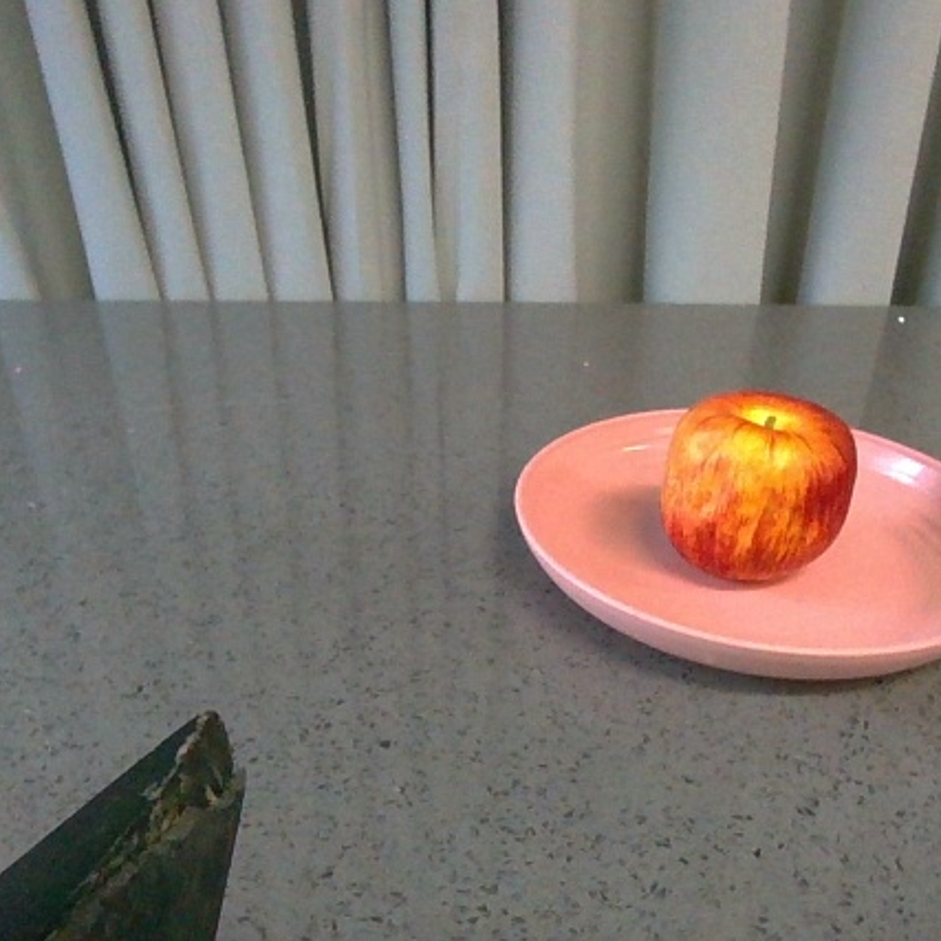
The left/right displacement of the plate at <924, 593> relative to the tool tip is 15.1 centimeters right.
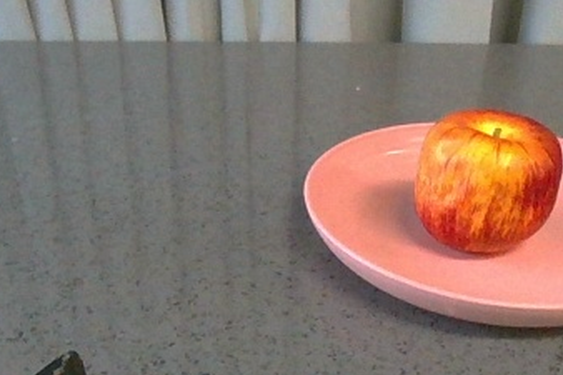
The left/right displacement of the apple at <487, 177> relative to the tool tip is 7.8 centimeters right.
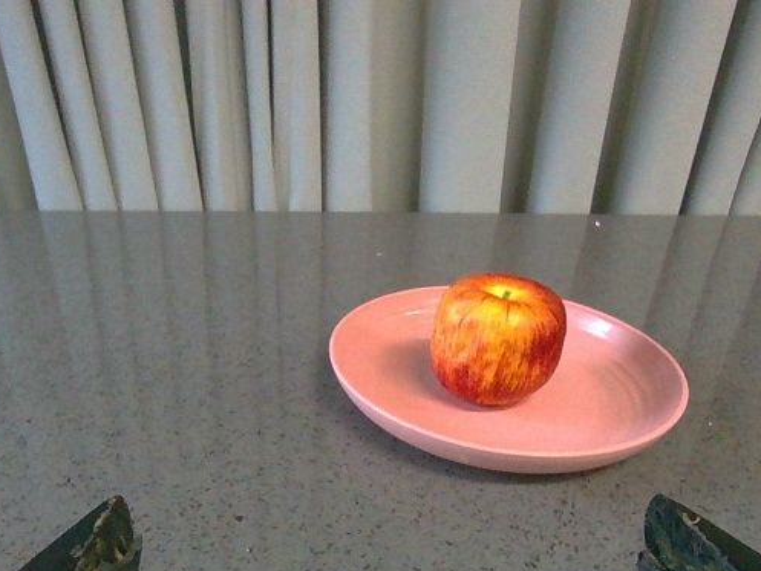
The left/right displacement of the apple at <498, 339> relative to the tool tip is 7.8 centimeters right.
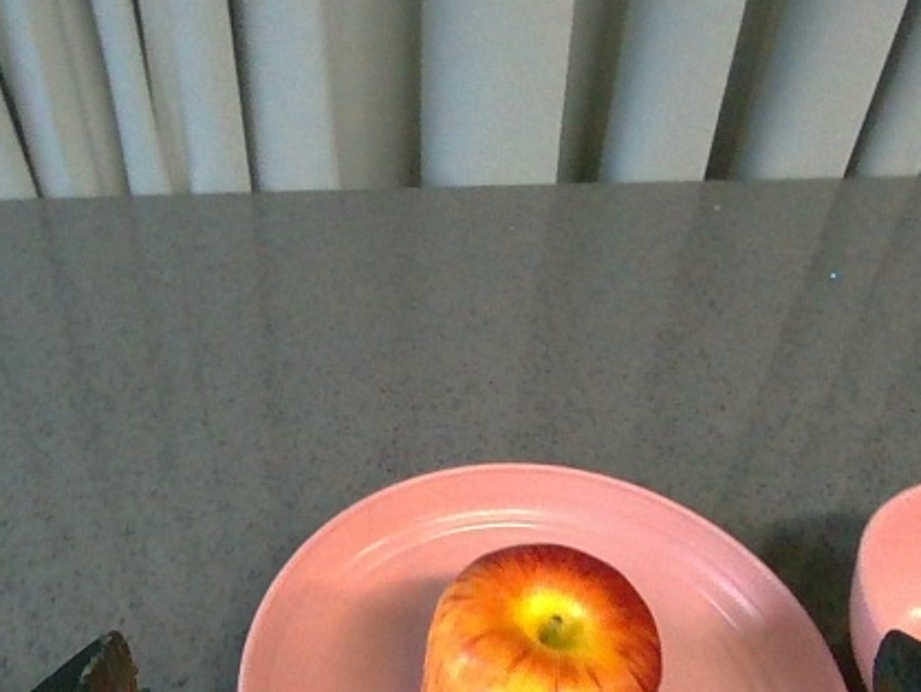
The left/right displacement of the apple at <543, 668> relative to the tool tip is 2.7 centimeters right.
